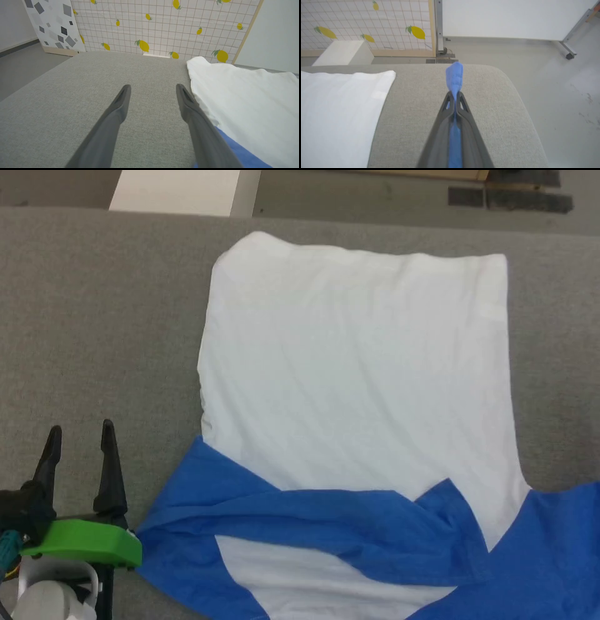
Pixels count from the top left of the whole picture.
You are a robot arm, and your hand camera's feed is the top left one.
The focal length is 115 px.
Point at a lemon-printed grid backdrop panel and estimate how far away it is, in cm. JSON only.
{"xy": [163, 23], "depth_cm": 80.0}
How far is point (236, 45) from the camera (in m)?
0.766
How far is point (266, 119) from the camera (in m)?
0.202
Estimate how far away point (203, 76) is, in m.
0.303
